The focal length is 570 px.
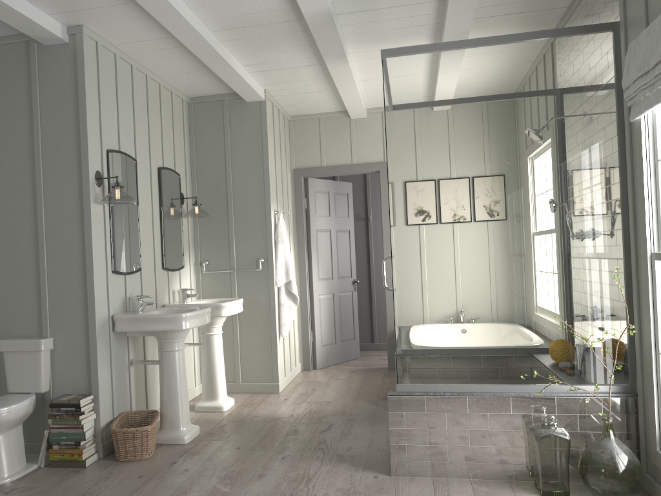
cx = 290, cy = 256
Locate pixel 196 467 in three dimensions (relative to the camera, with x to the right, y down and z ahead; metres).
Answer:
(-0.57, 1.26, 3.42)

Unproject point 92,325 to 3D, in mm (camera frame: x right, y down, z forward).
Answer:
(-1269, 441, 3656)

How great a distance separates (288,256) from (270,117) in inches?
52.4

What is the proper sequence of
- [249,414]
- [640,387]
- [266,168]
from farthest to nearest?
[266,168] > [249,414] > [640,387]

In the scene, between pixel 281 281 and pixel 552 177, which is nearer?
pixel 552 177

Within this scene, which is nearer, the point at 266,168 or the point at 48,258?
the point at 48,258

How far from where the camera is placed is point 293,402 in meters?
4.88

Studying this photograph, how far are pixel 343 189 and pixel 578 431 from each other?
4.22 metres

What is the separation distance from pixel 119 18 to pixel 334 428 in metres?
3.09

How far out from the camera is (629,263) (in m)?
2.91

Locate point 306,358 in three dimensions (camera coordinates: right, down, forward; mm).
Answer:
(176, 1097, 6190)

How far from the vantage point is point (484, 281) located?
3075 mm

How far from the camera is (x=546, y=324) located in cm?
301

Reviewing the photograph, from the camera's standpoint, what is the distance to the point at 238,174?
5.30 m

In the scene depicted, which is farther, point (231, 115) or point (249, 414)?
point (231, 115)

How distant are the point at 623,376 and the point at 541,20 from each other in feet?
8.06

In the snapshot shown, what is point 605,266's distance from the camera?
9.67ft

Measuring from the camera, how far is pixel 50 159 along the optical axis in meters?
3.72

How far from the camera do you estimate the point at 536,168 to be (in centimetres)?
301

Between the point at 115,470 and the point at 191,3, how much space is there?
2842mm

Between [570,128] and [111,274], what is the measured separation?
292 cm

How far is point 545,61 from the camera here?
118 inches

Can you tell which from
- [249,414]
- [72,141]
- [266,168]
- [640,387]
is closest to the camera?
[640,387]
